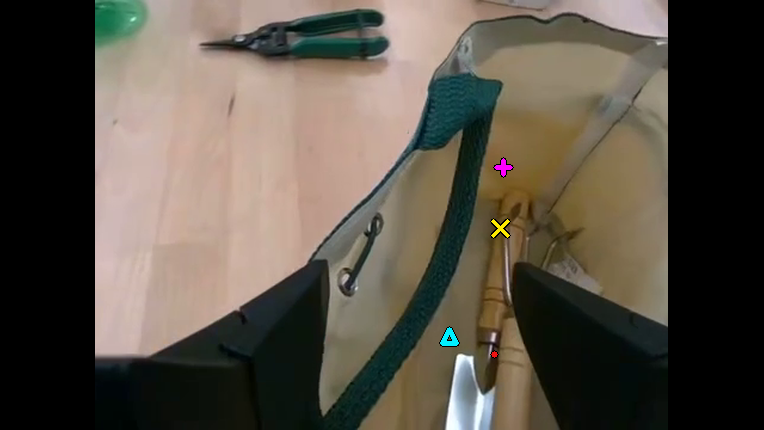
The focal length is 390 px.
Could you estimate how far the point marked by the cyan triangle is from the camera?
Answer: 0.215 meters.
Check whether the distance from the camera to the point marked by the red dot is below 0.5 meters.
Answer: Yes.
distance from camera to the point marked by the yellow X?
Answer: 0.228 meters.
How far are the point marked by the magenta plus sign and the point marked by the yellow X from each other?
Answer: 0.038 meters.
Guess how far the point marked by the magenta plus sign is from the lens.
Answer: 0.212 meters.
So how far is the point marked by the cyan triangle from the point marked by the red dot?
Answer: 0.026 meters.
